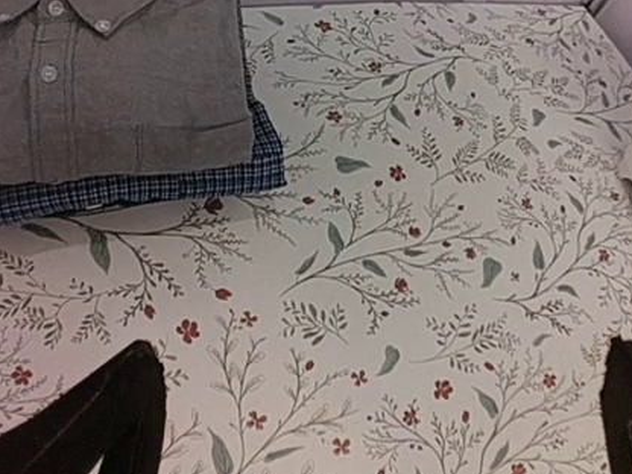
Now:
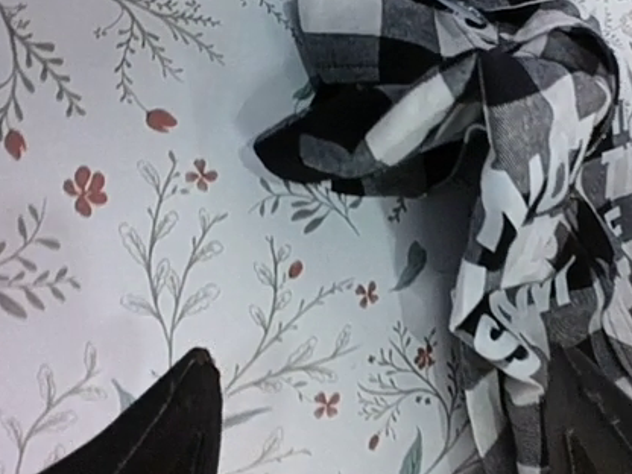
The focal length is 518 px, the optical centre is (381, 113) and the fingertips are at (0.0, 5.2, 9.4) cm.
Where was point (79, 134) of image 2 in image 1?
[182, 304]
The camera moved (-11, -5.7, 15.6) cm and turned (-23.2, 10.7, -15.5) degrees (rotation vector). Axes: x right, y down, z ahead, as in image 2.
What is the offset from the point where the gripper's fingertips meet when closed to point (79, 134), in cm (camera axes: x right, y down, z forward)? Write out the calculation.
Same point in image 1: (182, 304)
Lens distortion: too large to triangulate
Estimated depth ≈ 16.6 cm
Right of the camera ≈ -10.9 cm
Down from the camera ≈ 0.8 cm
Offset = (right, down, depth) - fingertips = (-10.9, 0.8, 16.6) - (0.0, 5.2, 9.4) = (-10.9, -4.4, 7.2) cm
Would the fingertips close on that exact spot? no
